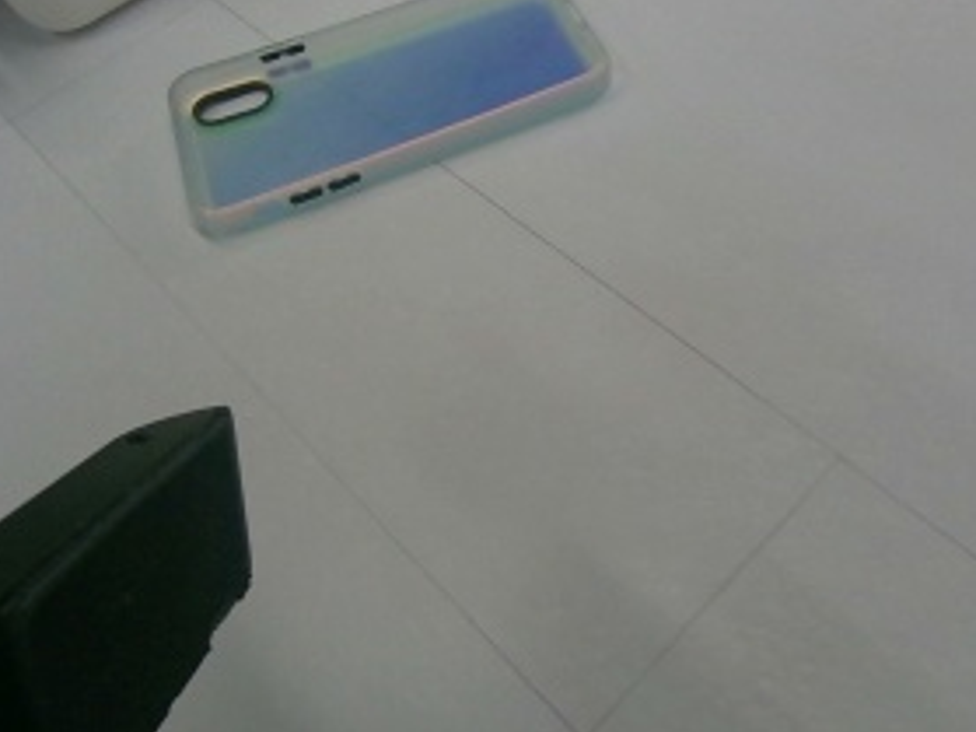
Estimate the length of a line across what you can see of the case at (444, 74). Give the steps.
True size ≈ 15.4 cm
Endpoints: (180, 164), (588, 26)
Apparent size = √((588 − 180)² + (164 − 26)²) = 431 px
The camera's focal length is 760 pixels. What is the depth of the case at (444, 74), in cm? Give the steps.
Depth = focal length × true size ÷ apparent size = 760 × 15.4 ÷ 431 = 27.2 cm
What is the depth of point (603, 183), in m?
0.24
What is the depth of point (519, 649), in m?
0.18
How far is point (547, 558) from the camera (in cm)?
18.8
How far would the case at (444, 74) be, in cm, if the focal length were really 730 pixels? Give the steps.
Depth = focal length × true size ÷ apparent size = 730 × 15.4 ÷ 431 = 26.1 cm
